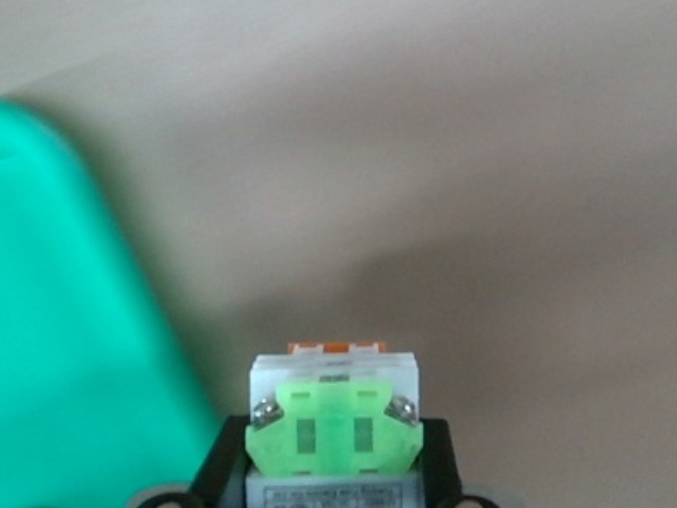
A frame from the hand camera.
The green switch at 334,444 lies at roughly 14.5 centimeters from the camera.
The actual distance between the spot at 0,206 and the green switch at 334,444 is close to 16.6 centimeters.
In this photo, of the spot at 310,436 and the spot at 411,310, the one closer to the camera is the spot at 310,436.
